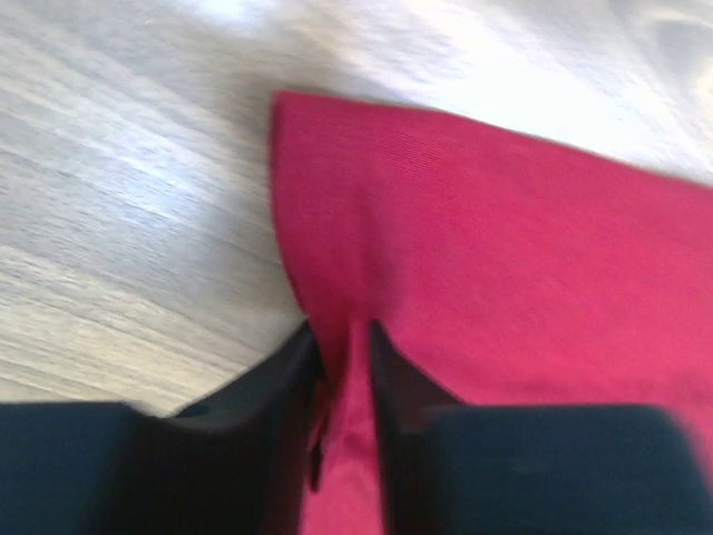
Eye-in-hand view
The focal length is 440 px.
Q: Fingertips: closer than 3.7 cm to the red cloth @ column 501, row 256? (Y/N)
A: N
